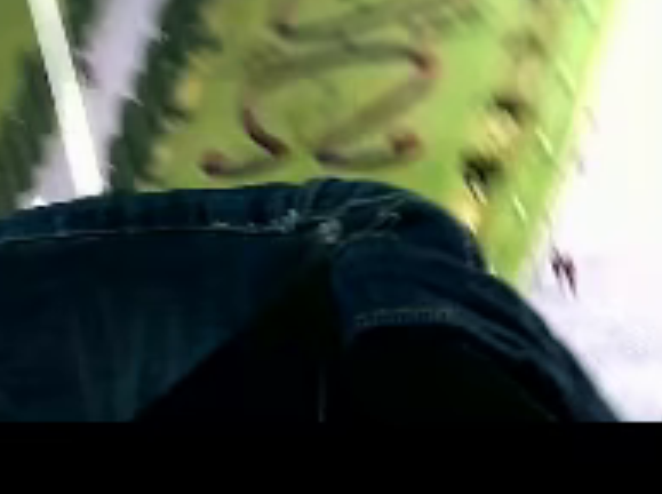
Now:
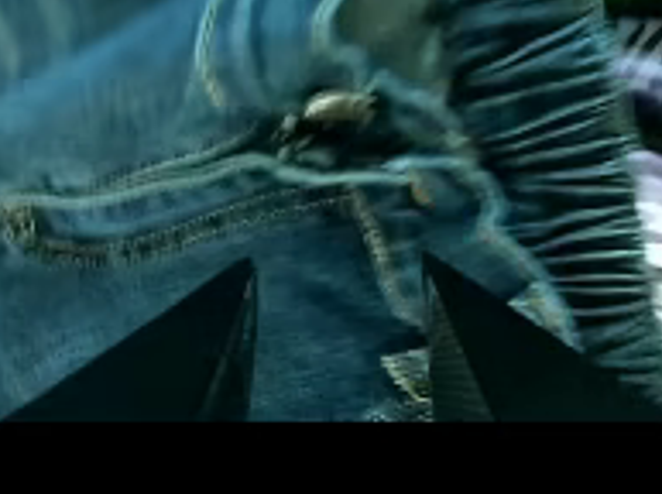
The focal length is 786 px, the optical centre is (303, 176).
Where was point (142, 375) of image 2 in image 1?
on the gripper
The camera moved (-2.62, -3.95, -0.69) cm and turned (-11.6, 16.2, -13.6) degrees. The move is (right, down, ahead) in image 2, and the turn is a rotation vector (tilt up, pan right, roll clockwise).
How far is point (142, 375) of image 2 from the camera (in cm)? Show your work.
In image 1: it moves with the camera, so can't triangulate
Estimated depth ≈ 11.0 cm
